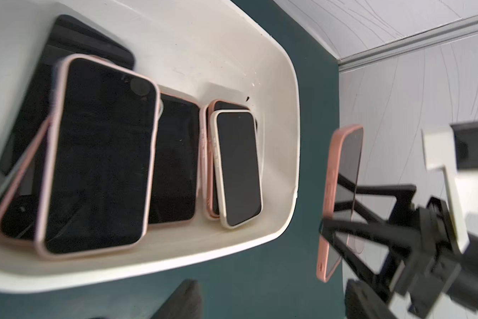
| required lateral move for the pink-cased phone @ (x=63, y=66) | left |
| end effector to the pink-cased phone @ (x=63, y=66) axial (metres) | 0.135 |
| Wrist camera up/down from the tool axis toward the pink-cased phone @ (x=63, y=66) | up |
